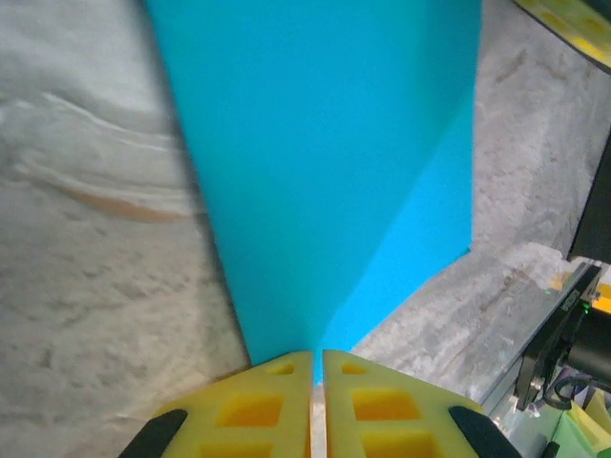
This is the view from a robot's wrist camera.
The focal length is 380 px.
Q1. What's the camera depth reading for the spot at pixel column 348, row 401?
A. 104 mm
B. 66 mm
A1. B.

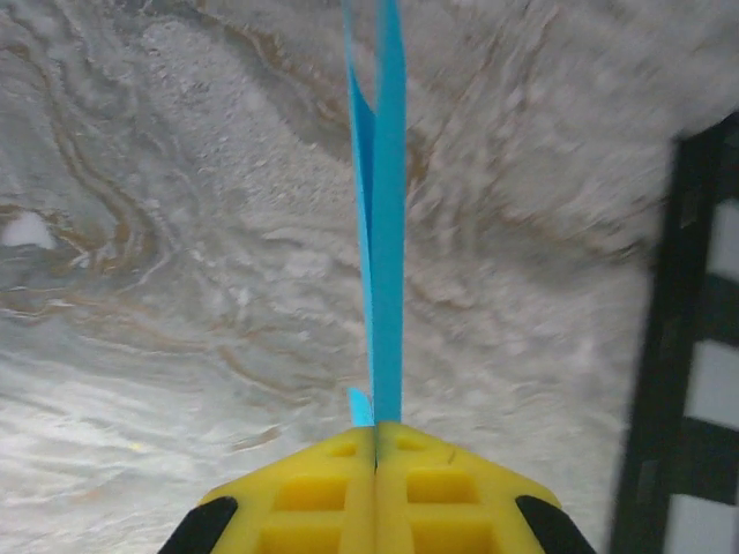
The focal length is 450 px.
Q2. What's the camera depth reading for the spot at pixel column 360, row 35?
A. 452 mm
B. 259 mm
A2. B.

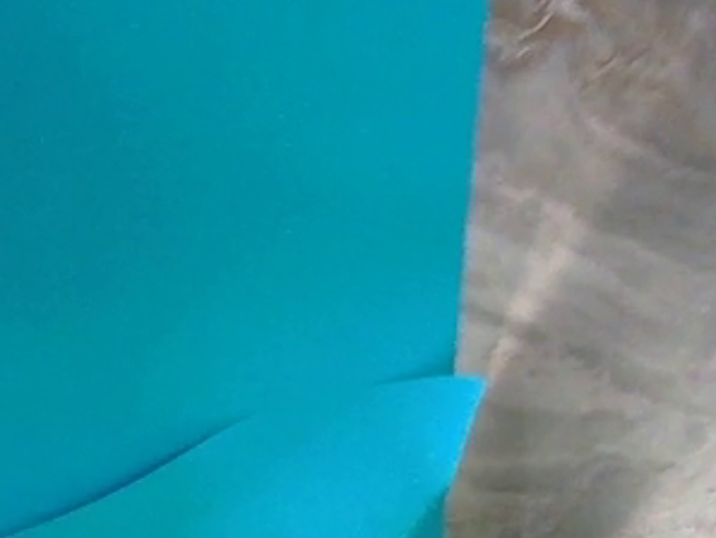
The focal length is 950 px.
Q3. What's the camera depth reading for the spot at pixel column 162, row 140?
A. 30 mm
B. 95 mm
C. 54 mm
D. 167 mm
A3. B.

